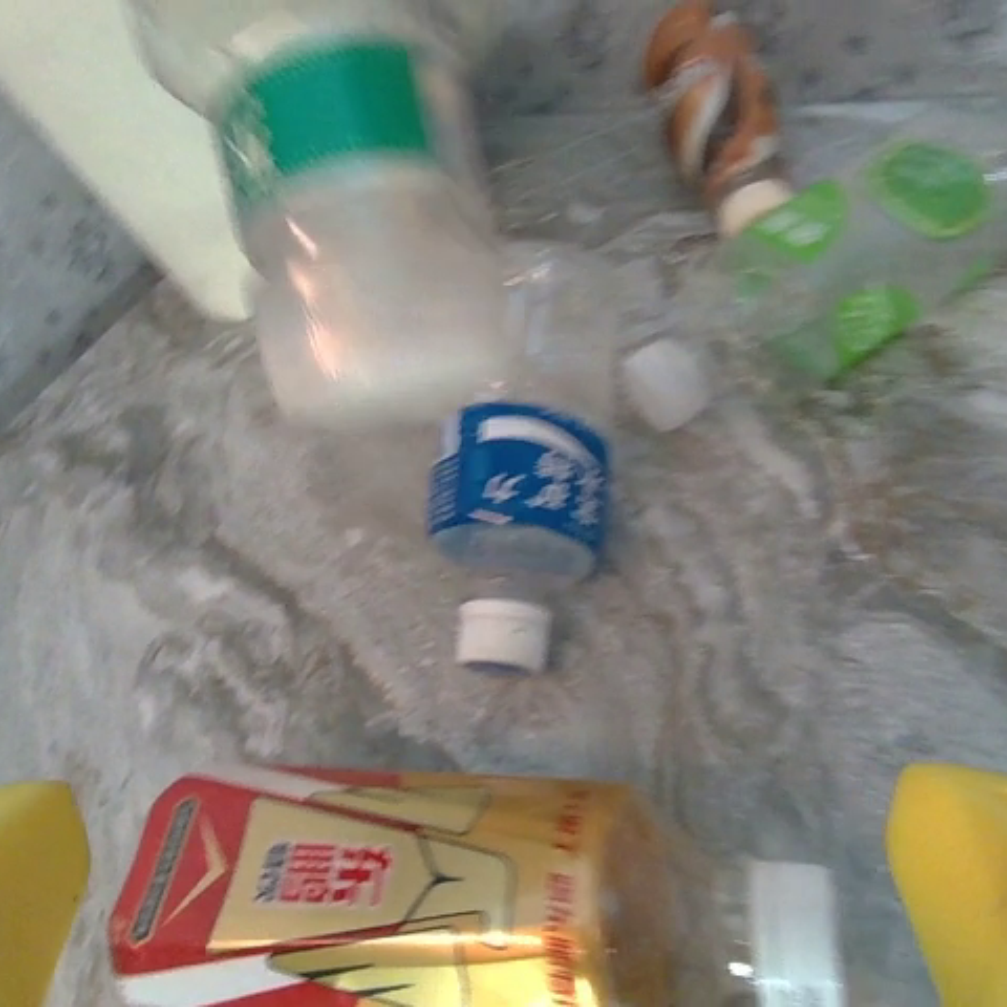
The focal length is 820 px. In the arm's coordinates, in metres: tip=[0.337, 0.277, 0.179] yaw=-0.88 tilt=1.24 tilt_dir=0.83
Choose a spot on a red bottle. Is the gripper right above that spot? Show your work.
Red bottle: at (357, 892)
Going straight down, the gripper lands: below the picture
Error right in the picture ≈ -0.070 m
Error up in the picture ≈ 0.030 m
Picture right, in the arm's axes = (cos(yaw), sin(yaw)) = (cos(-0.88), sin(-0.88)) = (0.637, -0.771)
Picture up, in the arm's axes = (-sin(yaw), cos(yaw)) = (0.771, 0.637)
Move = error right × picture right + error up × picture up = -0.070 × (0.637, -0.771) + 0.030 × (0.771, 0.637) = (-0.021, 0.073) m
Target = tip + move = (0.337, 0.277) + (-0.021, 0.073) = (0.316, 0.350) m
Distance to move = √((-0.021)² + 0.073²) = 0.076 m
Lined up (within 0.02 m)? 0.076 ≥ 0.02, so no
